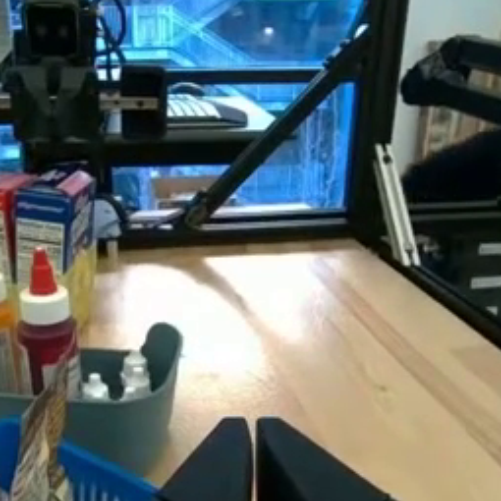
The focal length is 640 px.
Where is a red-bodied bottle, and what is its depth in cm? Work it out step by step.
Pixel: (46, 327)
Edge pixels: (17, 326), (76, 321)
Span in the image = sqrt((76 - 17)^2 + (326 - 321)^2) = 59 px
Actual span ≈ 3.3 cm
Distance from the camera = focal length * actual span / span in the image = 640 * 3.3 / 59 = 35.8 cm
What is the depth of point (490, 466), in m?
0.375
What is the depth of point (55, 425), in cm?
24.8
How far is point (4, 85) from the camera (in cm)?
52.5
